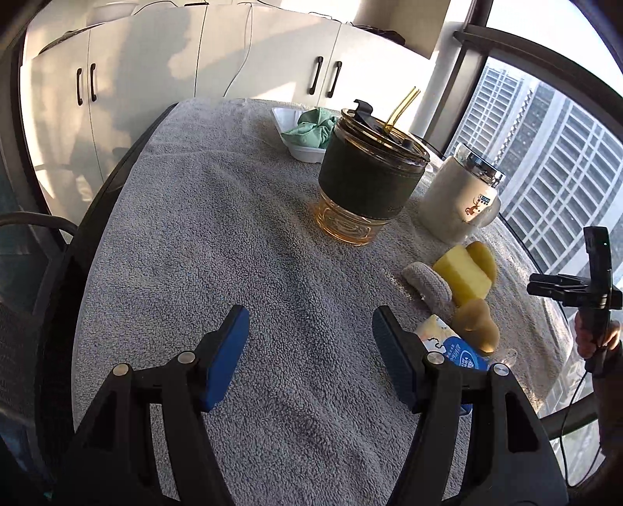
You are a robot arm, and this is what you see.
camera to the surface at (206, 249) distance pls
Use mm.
I'd estimate 190 millimetres.
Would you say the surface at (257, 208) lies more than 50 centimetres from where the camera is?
Nope
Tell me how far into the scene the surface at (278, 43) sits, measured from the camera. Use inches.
19.2 inches or so.
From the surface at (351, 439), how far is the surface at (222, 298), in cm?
About 13.3 centimetres apart.
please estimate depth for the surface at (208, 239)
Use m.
Approximately 0.198 metres.
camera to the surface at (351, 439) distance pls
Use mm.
Roughly 115 millimetres.
